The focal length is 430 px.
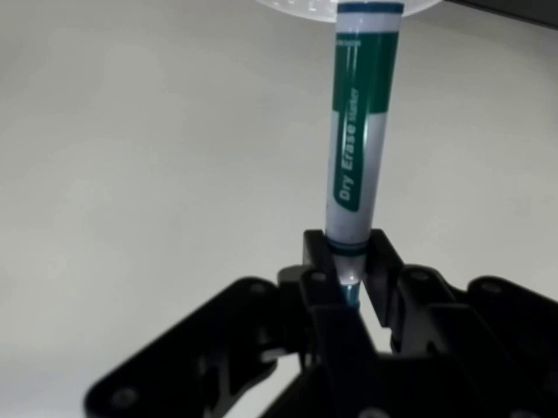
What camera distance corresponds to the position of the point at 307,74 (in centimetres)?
40.3

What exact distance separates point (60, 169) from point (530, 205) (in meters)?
0.452

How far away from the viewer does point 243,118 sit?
0.400 m

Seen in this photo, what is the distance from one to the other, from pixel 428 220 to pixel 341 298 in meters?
0.330

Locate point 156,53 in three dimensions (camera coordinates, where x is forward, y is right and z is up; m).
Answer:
(0.386, -0.112, 0.142)

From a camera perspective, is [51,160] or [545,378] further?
[51,160]

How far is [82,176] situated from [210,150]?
0.397 ft

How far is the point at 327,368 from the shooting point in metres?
0.083

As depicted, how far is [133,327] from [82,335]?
0.048 metres

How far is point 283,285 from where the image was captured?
0.426ft

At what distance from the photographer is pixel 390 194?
0.416 meters

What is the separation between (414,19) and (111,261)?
1.191 ft

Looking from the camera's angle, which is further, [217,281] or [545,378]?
[217,281]

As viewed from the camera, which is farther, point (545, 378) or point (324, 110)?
point (324, 110)

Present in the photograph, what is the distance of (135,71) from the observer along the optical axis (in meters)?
0.386

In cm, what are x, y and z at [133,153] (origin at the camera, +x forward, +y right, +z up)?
(39.2, -13.5, 5.2)

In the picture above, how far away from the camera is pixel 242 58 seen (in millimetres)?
395

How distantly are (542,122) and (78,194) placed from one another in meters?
0.452

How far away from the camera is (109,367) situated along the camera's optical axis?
0.394 meters

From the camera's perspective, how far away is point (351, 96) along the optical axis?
12.7 centimetres

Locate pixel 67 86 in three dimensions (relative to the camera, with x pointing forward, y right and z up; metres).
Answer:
(0.381, -0.192, 0.112)
